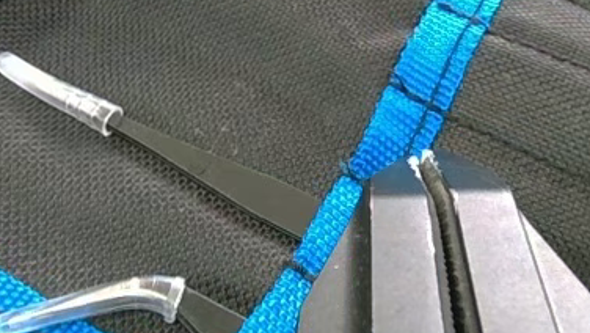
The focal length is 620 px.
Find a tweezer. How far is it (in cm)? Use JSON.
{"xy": [287, 208], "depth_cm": 10.9}
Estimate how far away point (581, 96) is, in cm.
12.2
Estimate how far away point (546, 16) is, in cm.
13.3
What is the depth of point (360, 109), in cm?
12.0
